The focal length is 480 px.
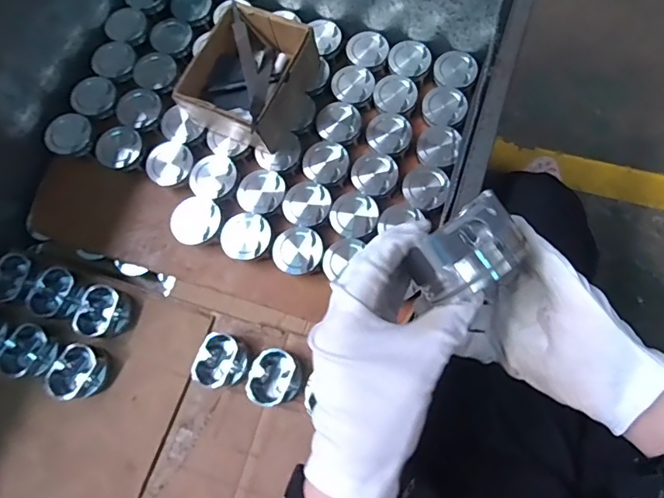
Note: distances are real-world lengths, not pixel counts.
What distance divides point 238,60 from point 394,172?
320 mm

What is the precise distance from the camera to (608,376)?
28.7cm

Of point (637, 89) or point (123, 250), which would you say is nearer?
point (123, 250)

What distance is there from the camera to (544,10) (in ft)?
3.619

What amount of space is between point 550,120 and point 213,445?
1038mm

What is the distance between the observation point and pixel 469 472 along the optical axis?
1.334ft

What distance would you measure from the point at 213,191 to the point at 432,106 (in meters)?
0.392

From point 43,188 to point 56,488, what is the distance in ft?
1.528

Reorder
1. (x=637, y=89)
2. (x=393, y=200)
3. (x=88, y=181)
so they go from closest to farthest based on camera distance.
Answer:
(x=393, y=200)
(x=88, y=181)
(x=637, y=89)

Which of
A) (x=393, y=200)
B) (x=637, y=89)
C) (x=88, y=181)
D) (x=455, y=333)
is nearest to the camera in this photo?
(x=455, y=333)

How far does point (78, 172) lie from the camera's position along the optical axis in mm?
867

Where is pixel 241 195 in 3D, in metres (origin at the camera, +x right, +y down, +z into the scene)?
(-0.142, -0.088, 0.790)

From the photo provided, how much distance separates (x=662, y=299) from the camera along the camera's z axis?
1.019 meters

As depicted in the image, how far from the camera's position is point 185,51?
0.885 metres

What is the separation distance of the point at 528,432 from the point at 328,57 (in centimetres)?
69.9

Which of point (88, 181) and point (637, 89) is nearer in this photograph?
point (88, 181)

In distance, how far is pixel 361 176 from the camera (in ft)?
2.567

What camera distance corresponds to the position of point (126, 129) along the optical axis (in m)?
0.849

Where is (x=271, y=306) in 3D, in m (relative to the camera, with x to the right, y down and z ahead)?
(-0.090, 0.087, 0.782)

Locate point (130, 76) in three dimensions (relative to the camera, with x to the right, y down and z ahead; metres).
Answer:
(-0.352, -0.310, 0.876)

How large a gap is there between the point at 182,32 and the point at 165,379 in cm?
59.6

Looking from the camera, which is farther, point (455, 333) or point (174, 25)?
point (174, 25)

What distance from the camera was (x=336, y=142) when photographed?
78.8cm
